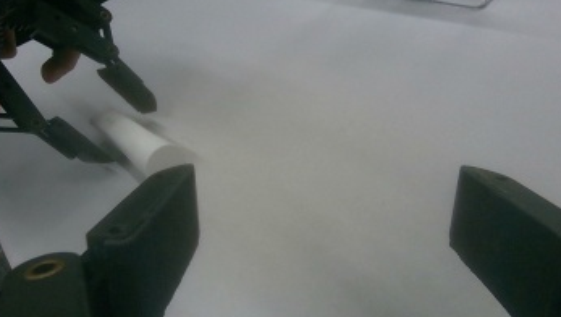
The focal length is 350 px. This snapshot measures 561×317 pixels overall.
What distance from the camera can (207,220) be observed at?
19.5cm

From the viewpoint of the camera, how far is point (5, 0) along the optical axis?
19.2cm

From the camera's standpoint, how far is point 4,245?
220mm

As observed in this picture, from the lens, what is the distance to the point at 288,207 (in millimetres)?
188

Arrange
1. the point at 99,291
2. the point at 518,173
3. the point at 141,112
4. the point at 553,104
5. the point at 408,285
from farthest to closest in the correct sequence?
the point at 141,112 → the point at 553,104 → the point at 518,173 → the point at 408,285 → the point at 99,291

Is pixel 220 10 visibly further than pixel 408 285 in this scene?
Yes

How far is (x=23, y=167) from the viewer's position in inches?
10.61

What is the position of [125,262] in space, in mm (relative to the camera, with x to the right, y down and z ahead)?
(-28, 19, 64)

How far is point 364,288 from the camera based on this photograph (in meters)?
0.150

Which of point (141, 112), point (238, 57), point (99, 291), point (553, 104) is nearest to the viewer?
point (99, 291)

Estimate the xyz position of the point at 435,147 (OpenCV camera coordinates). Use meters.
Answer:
(0.086, -0.006, 0.191)

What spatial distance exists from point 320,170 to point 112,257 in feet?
0.481

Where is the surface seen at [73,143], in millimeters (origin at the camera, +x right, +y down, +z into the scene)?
(-126, -9, 218)

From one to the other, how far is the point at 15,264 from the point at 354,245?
0.194m

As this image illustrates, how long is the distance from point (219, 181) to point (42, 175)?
0.141 metres

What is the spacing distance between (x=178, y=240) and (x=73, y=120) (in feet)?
0.872

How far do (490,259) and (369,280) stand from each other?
0.078 metres

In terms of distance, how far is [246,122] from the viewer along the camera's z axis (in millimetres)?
244

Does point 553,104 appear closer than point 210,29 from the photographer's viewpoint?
Yes

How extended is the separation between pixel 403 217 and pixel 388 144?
0.160ft

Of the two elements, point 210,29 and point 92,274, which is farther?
point 210,29

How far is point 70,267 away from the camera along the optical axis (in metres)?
0.061

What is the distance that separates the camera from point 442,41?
0.832ft
